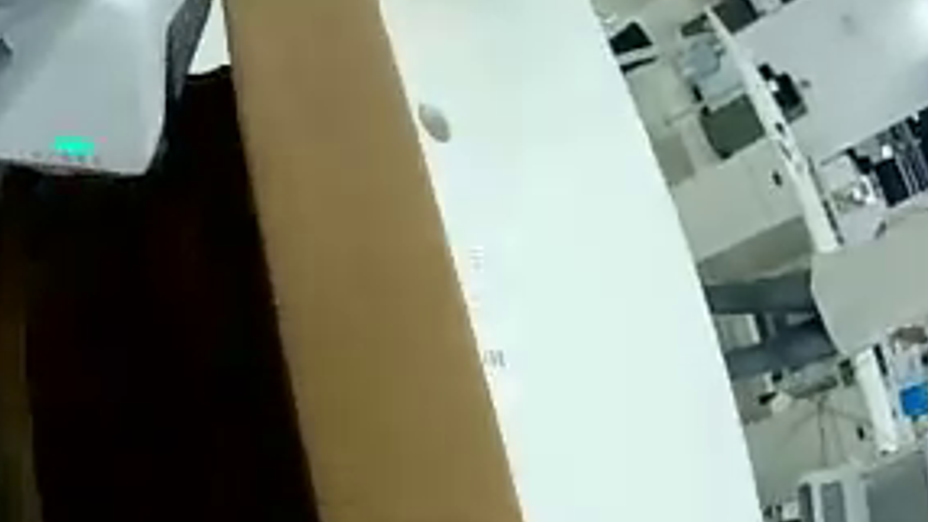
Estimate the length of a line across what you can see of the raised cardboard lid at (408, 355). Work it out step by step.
True span: about 3.5 cm
Opposite edges: (289, 385), (478, 338)
Span in the image = sqrt((478 - 289)^2 + (385 - 338)^2) = 195 px
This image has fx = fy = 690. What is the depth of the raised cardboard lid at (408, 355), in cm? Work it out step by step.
Depth = focal length * true span / span in the image = 690 * 3.5 / 195 = 12.4 cm
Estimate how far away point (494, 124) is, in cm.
66.2
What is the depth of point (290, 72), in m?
0.145
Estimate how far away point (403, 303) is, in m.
0.126
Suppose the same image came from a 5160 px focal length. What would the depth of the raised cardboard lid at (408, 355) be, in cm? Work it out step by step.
Depth = focal length * true span / span in the image = 5160 * 3.5 / 195 = 92.6 cm
